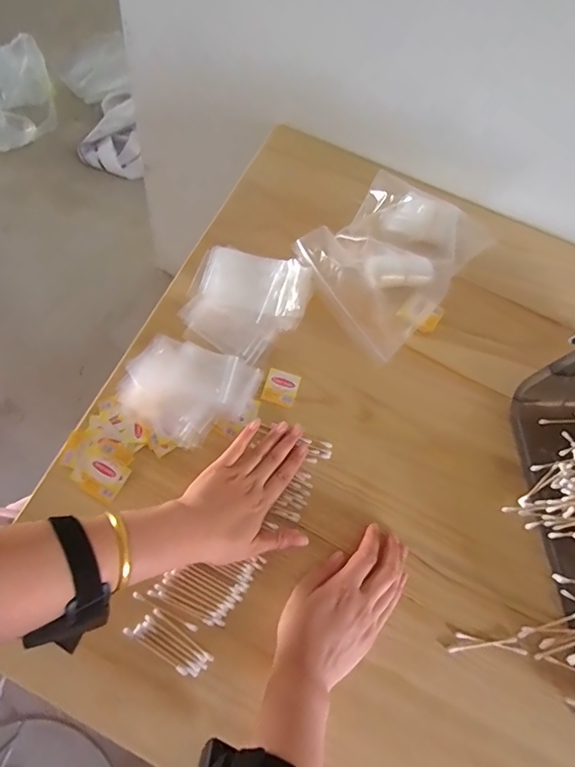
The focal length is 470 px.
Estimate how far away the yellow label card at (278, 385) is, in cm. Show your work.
Endpoints: (263, 383), (296, 393)
Real span ~ 4.2 cm
Apparent span = sqrt((296 - 263)**2 + (393 - 383)**2) = 34 px
Depth = focal length * real span / apparent span = 470 * 4.2 / 34 = 58.1 cm
